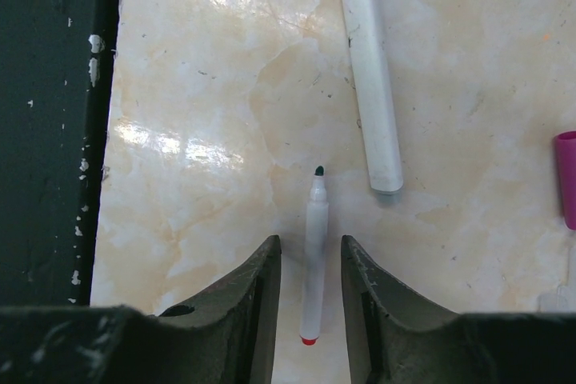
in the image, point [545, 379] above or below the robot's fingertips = below
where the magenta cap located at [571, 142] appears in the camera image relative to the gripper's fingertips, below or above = above
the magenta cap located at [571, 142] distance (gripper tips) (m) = 0.112
